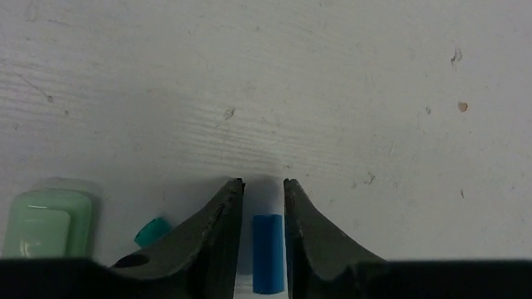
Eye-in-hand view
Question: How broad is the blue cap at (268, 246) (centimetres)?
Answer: 1.2 centimeters

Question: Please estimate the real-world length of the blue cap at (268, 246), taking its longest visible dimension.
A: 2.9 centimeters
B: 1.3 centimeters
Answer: A: 2.9 centimeters

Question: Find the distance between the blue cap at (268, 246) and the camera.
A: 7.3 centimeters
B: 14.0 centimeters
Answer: B: 14.0 centimeters

